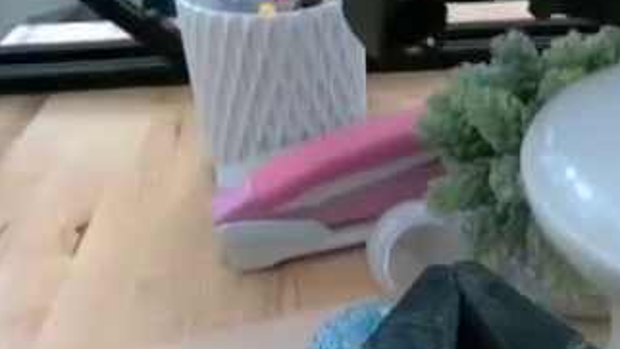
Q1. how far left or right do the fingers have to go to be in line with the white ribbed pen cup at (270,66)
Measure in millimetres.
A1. left 85

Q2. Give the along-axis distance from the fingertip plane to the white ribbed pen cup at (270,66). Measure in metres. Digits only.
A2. 0.274

